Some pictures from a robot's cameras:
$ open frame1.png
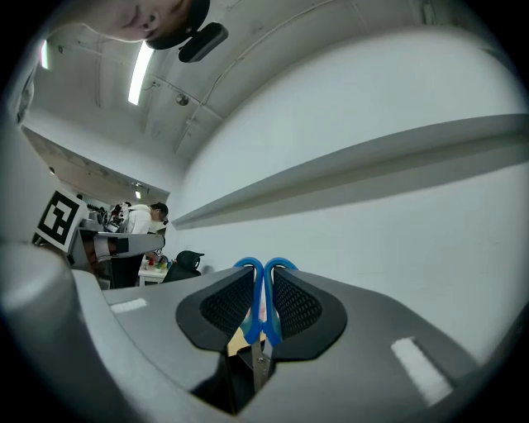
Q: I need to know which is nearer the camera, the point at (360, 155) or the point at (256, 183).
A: point at (360, 155)
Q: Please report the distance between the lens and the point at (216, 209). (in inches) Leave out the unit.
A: 44.6
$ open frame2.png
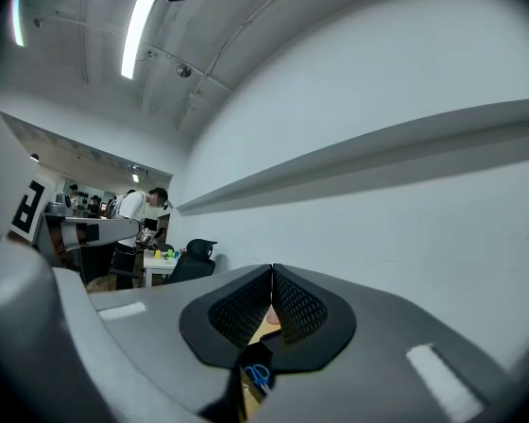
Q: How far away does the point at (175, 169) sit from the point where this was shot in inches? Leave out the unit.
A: 99.4
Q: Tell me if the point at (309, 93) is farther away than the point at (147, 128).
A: nope
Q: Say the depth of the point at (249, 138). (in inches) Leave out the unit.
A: 35.6
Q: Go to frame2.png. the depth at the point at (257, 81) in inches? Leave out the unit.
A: 42.6
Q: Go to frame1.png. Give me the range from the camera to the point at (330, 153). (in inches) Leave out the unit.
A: 15.9
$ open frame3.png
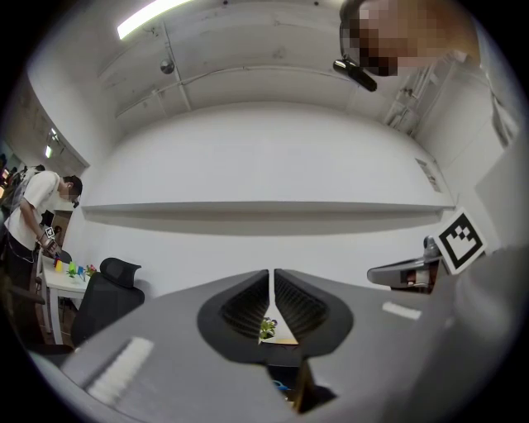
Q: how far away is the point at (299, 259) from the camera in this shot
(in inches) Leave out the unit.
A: 26.3
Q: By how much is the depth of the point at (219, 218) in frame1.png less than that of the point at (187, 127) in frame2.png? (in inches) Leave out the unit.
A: 51.8
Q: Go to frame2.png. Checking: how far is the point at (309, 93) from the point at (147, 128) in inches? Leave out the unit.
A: 125.9
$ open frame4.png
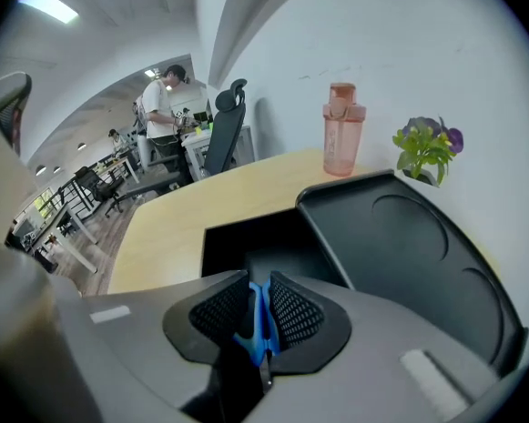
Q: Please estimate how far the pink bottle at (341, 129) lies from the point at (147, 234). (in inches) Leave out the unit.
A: 16.5
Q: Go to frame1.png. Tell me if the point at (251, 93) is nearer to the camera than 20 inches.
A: nope
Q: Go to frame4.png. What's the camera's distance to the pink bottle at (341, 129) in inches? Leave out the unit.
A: 8.1
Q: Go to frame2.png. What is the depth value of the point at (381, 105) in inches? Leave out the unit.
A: 12.6
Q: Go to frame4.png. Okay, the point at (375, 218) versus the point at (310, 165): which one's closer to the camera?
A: point at (375, 218)
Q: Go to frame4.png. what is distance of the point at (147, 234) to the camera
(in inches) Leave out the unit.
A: 8.7
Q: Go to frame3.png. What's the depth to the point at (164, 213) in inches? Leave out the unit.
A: 31.5
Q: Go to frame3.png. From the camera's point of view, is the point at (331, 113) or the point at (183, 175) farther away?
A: point at (331, 113)
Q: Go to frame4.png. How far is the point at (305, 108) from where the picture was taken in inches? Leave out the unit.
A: 16.7
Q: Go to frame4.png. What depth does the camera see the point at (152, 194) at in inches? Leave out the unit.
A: 87.2
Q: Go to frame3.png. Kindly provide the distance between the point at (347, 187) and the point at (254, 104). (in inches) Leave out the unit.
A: 59.4
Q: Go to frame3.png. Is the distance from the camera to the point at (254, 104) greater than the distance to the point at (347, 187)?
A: yep
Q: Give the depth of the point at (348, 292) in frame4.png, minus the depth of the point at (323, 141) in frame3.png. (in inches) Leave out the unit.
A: -33.6
